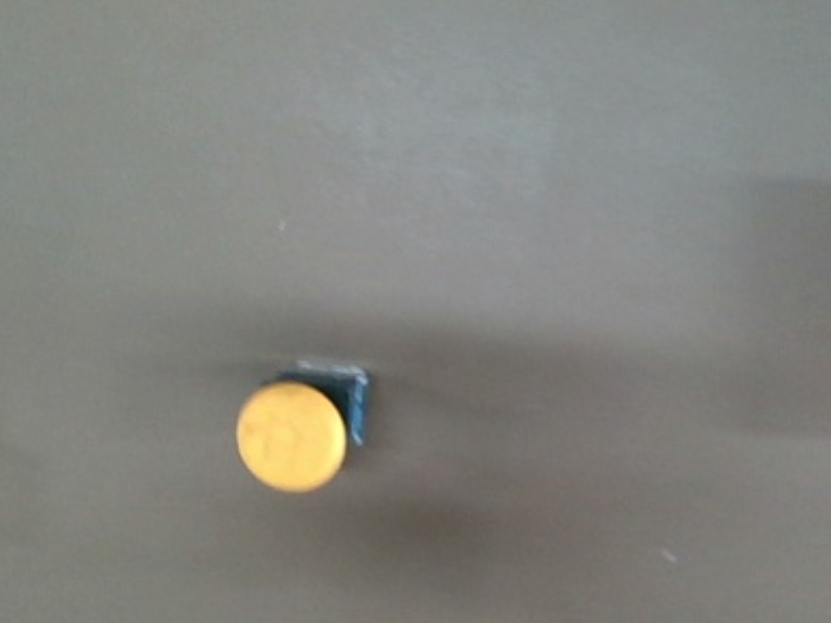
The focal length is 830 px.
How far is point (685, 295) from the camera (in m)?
0.361
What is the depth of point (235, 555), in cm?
38.5
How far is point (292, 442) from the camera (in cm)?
29.6
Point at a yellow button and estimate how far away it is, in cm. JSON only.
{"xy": [295, 438], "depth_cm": 29.6}
